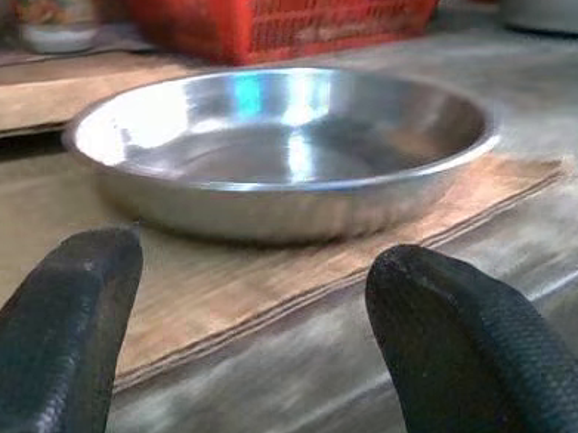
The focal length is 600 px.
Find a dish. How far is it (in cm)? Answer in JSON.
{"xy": [286, 148], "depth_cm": 27.9}
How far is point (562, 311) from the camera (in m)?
0.194
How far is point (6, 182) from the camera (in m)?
0.261
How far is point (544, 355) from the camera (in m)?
0.065
